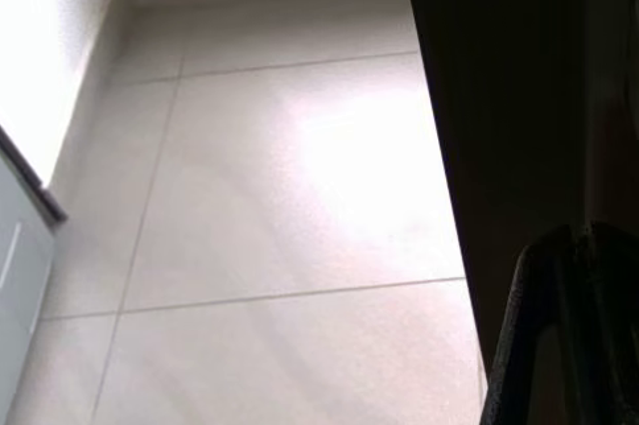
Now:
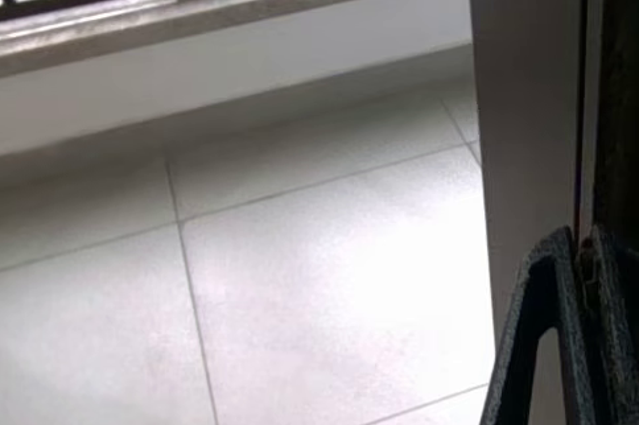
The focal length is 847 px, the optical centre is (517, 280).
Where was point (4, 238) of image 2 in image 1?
[315, 36]
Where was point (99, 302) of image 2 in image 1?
[386, 107]
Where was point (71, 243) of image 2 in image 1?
[370, 50]
